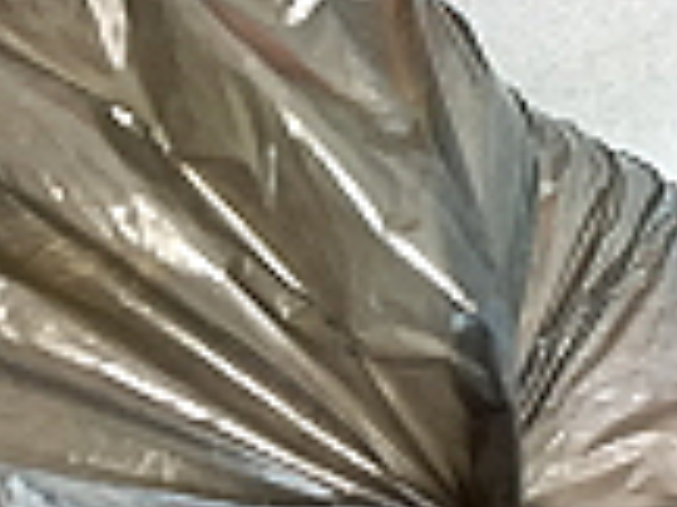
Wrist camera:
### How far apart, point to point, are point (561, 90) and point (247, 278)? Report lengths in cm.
76.1

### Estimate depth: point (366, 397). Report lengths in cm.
12.5

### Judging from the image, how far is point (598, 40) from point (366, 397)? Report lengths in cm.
82.6

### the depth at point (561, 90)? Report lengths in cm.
77.7

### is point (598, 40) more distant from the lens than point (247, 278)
Yes.

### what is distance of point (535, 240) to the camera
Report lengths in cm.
13.8

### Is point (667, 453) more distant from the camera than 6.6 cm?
Yes.

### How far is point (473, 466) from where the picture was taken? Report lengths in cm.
12.2

